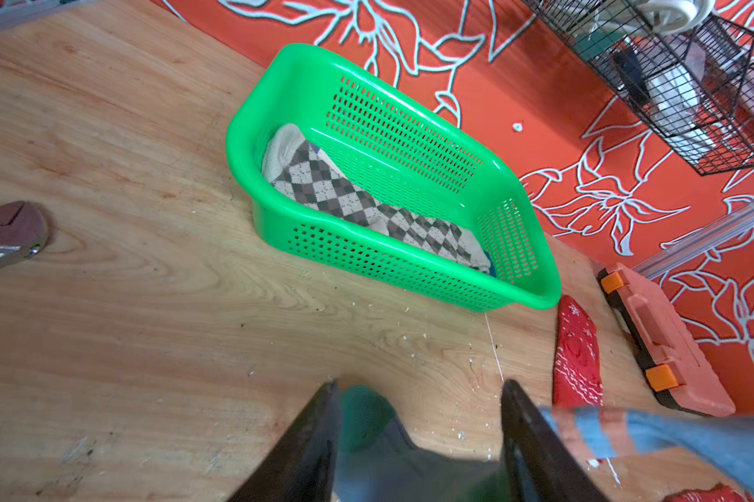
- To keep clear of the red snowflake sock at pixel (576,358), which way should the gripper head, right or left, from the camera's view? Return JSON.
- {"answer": "left"}
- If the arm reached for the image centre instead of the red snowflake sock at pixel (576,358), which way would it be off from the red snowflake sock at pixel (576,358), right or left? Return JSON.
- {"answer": "left"}
